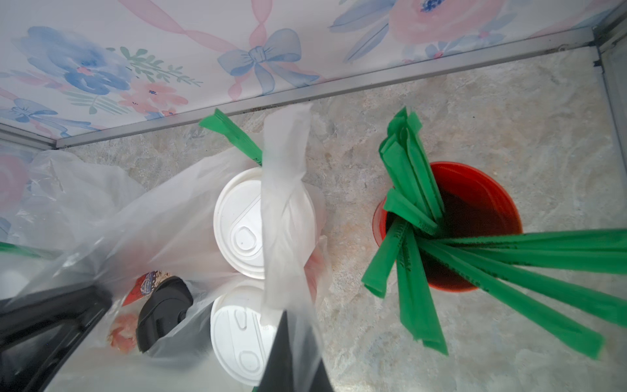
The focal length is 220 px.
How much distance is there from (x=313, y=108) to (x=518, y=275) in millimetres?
344

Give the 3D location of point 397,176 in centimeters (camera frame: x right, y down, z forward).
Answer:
(7.1, -1.4, 16.0)

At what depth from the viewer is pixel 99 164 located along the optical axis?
536mm

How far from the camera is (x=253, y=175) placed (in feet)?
0.482

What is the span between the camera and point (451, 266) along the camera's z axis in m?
0.197

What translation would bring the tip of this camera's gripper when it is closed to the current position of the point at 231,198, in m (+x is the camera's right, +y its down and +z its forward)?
(-0.046, -0.049, 0.051)

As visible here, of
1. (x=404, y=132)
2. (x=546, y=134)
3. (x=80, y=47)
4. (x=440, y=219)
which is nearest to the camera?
(x=404, y=132)

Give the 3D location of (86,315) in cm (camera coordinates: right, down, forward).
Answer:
(-10.6, 5.5, 10.9)

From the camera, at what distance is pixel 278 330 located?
3.10 inches

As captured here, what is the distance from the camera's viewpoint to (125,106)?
1.591 ft

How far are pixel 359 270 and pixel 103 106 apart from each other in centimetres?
61.5

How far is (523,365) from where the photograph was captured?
27.8 cm

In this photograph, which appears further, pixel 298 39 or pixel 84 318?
pixel 298 39

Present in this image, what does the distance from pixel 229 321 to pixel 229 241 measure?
0.189ft

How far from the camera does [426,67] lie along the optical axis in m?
0.361

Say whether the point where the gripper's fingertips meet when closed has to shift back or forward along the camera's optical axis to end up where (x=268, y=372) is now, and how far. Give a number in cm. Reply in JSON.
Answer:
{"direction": "back", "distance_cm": 3.3}

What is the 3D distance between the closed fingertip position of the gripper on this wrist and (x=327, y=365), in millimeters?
316

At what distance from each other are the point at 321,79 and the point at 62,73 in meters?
0.460

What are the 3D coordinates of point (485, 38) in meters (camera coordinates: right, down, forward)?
(0.287, -0.226, 0.337)

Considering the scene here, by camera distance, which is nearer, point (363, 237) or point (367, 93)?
point (363, 237)

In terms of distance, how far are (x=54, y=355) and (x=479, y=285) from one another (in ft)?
0.869

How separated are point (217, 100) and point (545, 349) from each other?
634mm

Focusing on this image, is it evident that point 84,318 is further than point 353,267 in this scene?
No

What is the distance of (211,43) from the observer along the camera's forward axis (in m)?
0.337

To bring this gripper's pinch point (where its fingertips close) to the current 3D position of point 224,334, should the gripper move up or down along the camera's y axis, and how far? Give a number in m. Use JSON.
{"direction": "down", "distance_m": 0.042}

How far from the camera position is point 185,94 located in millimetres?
449

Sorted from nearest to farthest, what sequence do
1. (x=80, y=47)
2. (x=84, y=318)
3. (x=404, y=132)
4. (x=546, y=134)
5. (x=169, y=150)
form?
(x=84, y=318), (x=404, y=132), (x=546, y=134), (x=80, y=47), (x=169, y=150)
